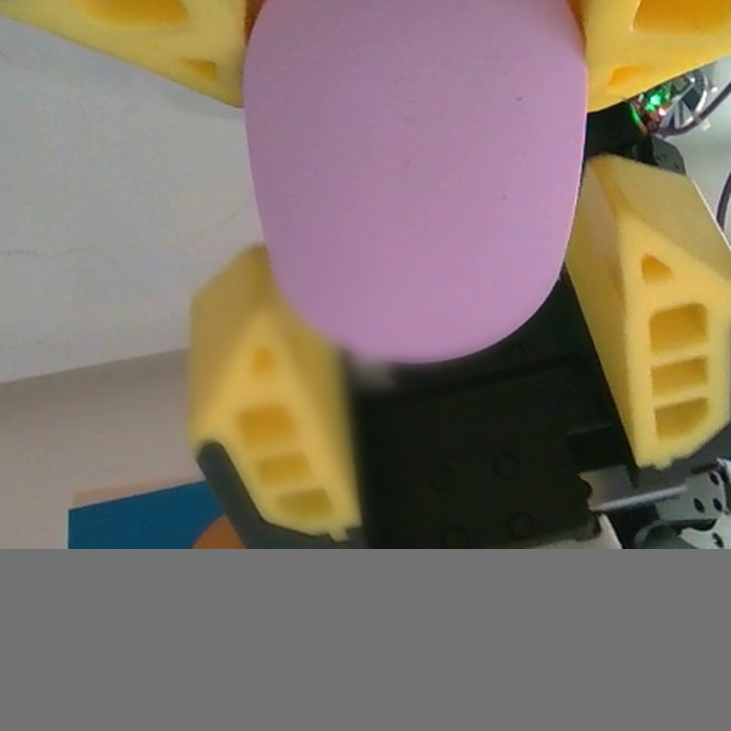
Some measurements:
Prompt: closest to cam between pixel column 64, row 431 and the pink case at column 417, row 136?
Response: It looks like the pink case at column 417, row 136 is nearer.

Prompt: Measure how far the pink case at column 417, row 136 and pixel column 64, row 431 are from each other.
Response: Approximately 30.4 inches.

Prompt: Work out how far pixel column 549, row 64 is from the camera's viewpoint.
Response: Approximately 2.8 inches.

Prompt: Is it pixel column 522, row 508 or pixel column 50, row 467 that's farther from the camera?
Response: Pixel column 50, row 467 is farther.

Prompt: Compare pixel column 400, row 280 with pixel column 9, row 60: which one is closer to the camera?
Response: I'd say pixel column 400, row 280.

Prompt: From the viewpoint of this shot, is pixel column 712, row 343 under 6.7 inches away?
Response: yes

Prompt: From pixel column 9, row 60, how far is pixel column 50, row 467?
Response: It comes to 17.8 inches.

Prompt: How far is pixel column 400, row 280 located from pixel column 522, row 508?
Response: That's roughly 3.7 inches.

